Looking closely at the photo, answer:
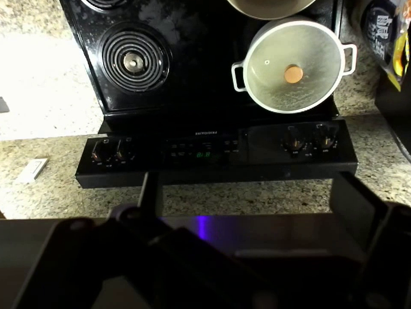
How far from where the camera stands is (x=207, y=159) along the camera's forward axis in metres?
0.856

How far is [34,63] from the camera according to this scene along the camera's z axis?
3.437ft

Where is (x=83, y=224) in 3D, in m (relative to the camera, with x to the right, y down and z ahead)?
(-0.042, 0.024, 0.105)

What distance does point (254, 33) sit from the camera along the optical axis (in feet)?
2.957

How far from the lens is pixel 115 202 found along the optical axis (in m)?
0.883

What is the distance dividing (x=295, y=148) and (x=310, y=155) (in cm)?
4.2

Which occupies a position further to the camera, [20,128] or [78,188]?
[20,128]

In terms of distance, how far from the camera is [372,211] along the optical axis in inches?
5.12

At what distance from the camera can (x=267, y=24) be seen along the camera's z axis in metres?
0.853

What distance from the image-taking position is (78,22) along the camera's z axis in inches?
35.64

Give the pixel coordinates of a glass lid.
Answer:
(273,79)

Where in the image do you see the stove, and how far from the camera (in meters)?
(198, 84), 1.002 meters

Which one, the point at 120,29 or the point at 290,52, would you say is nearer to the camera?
the point at 290,52

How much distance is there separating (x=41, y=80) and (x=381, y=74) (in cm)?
112.8

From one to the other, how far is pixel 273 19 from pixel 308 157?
36.6 centimetres

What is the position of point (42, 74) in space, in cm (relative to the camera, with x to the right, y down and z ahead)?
(-56.8, -27.9, 107.1)

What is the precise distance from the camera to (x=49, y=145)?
1.165m

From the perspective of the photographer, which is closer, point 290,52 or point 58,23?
point 290,52

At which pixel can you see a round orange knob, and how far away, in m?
(293,74), 0.812 m

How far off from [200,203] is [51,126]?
72.6cm
